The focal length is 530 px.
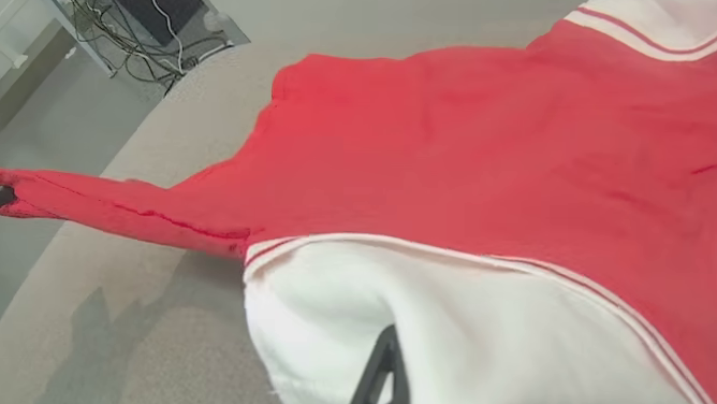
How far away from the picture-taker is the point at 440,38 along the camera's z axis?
469 millimetres

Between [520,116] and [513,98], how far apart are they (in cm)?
2.0

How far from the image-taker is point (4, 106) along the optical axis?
6.718 ft

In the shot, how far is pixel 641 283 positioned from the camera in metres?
0.216

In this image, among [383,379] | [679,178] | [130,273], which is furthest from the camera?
[130,273]

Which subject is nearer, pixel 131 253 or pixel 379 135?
pixel 379 135

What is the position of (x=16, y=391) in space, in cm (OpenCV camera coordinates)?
(-30.3, 16.9, 48.5)

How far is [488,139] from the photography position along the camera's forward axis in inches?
12.86

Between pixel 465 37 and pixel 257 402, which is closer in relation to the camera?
pixel 257 402

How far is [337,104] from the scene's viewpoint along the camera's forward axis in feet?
1.476

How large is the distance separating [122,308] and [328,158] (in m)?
0.215

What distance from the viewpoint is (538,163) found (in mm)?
289

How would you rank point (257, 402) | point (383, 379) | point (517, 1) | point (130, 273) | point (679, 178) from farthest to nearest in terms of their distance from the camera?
point (517, 1), point (130, 273), point (257, 402), point (679, 178), point (383, 379)

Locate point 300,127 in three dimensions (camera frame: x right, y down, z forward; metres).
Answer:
(-0.047, -0.060, 0.453)

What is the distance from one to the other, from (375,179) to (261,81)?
0.933 ft

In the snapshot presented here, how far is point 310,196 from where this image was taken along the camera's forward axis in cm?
37.5

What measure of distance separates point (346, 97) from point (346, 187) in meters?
0.117

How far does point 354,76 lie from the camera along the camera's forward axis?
0.461m

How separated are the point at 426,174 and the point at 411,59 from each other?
0.475ft

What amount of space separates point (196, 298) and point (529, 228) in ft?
0.835

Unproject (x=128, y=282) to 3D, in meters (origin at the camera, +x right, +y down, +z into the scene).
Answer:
(-0.195, 0.070, 0.470)

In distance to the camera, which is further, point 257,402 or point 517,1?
point 517,1

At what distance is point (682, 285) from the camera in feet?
0.697
